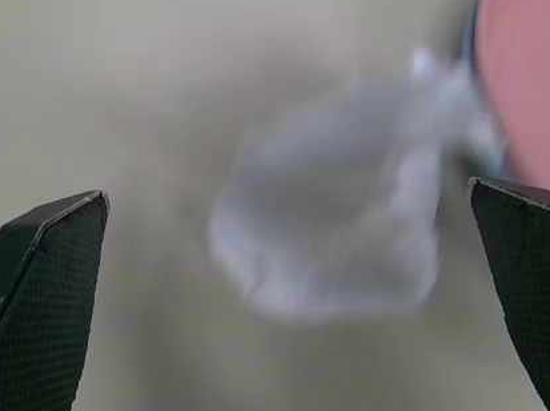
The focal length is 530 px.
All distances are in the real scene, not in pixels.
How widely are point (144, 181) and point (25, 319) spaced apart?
0.098 metres

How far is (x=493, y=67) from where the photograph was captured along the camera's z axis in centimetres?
18.0

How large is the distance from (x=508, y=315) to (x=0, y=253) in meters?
0.080

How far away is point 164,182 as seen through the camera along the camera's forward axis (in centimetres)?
16.0

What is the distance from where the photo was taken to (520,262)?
3.45 inches

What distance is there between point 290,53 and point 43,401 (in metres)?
0.157

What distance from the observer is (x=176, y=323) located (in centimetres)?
13.8

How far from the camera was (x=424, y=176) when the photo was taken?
0.125 m

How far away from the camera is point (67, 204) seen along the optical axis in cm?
8.7

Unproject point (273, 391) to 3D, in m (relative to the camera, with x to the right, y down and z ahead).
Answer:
(0.000, 0.047, 0.137)

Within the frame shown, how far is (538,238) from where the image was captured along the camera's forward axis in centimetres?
8.2

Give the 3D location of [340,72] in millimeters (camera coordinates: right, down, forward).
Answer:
(24, -50, 195)

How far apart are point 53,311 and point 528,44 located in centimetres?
19.2

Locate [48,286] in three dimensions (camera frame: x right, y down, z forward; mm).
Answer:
(-31, 11, 71)

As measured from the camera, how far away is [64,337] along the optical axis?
0.077 meters

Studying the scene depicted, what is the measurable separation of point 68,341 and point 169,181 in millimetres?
87

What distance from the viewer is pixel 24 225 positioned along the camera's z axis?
0.073 metres

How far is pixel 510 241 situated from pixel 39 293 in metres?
0.074
